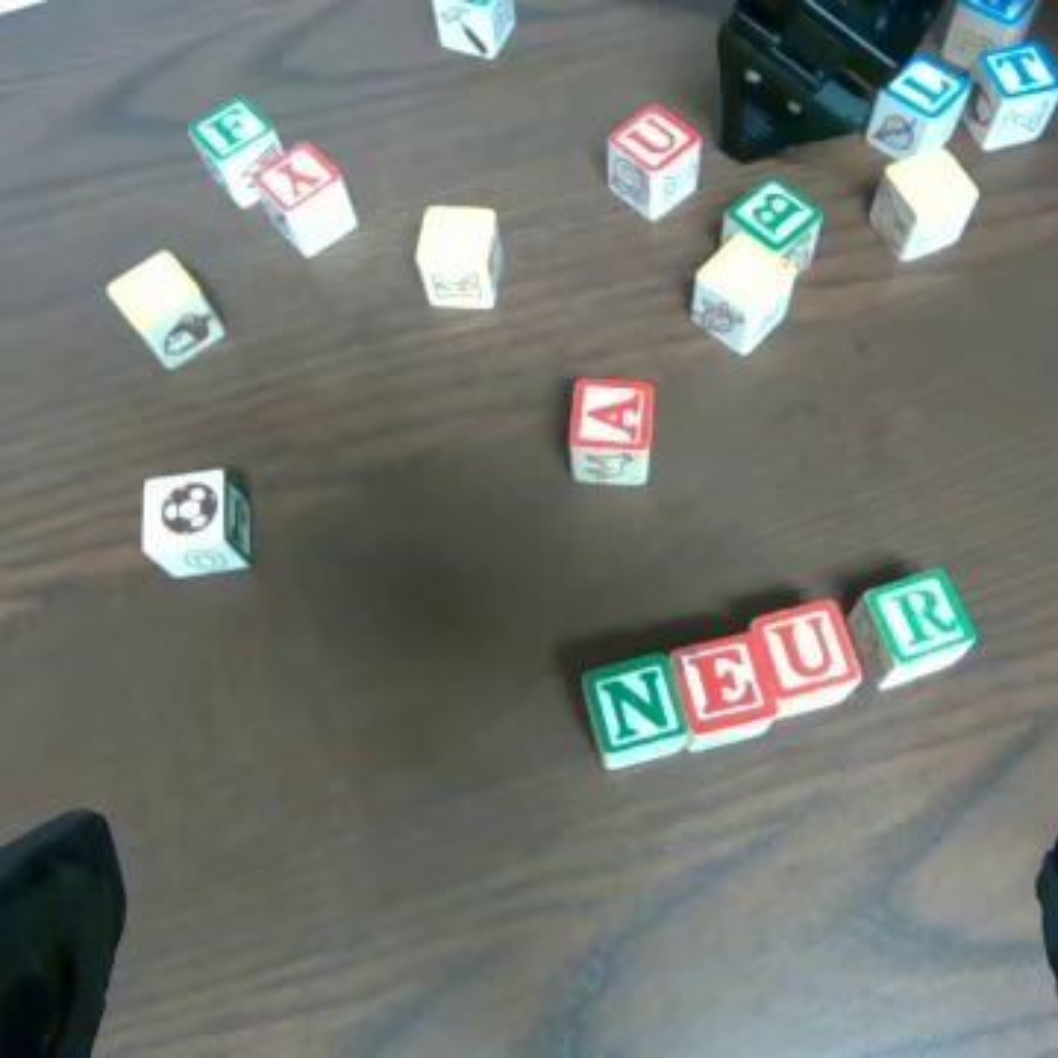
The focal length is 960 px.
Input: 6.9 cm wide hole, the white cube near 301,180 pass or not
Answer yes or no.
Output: Yes
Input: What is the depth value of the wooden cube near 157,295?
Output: 38.9 cm
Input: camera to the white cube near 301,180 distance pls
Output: 40.9 cm
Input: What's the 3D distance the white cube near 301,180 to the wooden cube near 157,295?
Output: 7.9 cm
